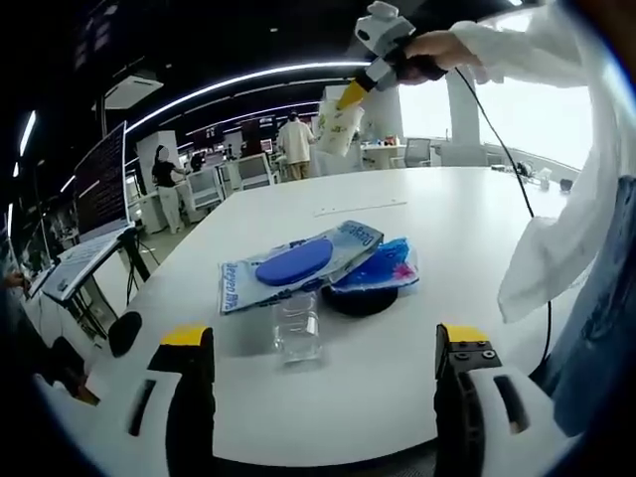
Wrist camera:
Q1. the camera and the spot at pixel (x=244, y=98) less than 8 m apart?
A1. Yes

Q2. If I'm looking through this camera, how far away is the spot at pixel (x=381, y=406)?
A2. 0.14 m

Q3. Guess how far the spot at pixel (x=217, y=74) is from the lens.
A3. 2.74 m

Q4. Kindly provide the distance between the spot at pixel (x=379, y=185) and the spot at pixel (x=145, y=214).
A4. 4.31 m

Q5. Give the range difference of the spot at pixel (x=145, y=214) relative to the spot at pixel (x=379, y=185).
A5. 2.14 m

Q6. What's the distance to the spot at pixel (x=399, y=114) from the camera position?
A6. 3.90 m

